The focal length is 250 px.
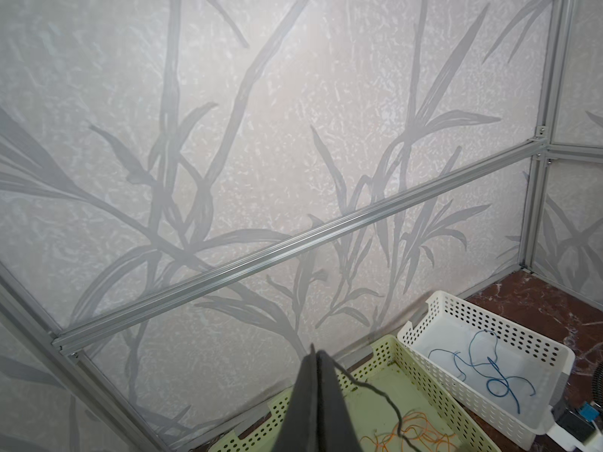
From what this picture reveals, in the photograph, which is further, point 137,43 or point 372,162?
point 372,162

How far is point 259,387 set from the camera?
68.7 centimetres

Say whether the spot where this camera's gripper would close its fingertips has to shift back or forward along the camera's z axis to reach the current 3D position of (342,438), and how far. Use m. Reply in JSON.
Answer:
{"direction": "back", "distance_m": 0.035}

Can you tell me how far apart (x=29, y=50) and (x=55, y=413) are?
1.746 feet

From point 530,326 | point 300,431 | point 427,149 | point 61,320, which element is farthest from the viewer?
point 530,326

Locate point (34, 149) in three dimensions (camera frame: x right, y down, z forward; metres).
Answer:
(-0.387, -0.105, 0.397)

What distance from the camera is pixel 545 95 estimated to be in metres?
0.623

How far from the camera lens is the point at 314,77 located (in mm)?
470

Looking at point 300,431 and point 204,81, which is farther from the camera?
point 204,81

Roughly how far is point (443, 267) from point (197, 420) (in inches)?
30.69

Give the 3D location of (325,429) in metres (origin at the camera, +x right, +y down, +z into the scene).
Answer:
(0.006, 0.046, 0.061)

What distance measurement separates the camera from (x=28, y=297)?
454mm

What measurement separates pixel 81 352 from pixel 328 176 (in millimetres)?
572

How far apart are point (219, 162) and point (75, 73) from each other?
216 mm

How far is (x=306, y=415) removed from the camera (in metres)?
0.066

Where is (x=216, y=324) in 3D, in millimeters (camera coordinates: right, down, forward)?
(-188, 207, 587)

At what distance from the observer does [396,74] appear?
512 millimetres

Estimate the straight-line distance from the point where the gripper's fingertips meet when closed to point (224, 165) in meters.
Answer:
0.441

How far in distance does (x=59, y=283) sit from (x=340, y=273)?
54.5cm

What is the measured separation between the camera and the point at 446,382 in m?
0.545

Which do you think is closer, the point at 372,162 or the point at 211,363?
the point at 372,162

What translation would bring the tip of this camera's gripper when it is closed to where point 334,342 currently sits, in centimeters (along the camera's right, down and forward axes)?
(8.9, 25.8, 62.3)

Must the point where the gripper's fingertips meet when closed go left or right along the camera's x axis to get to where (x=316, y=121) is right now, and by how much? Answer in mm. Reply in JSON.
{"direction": "right", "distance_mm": 26}

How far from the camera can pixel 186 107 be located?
1.420 ft

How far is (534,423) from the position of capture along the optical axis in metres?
0.476

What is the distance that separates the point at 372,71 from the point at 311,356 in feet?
1.781

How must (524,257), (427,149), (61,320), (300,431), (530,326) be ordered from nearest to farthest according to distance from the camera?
(300,431) < (61,320) < (427,149) < (530,326) < (524,257)
